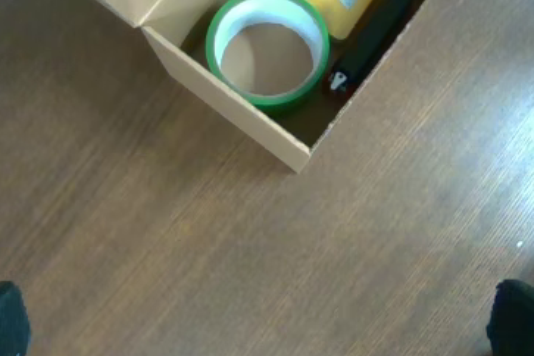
- required TCP move to reach the hollow green tape roll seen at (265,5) (mm; use signs: + is right and up and forward): (1, 2, 301)
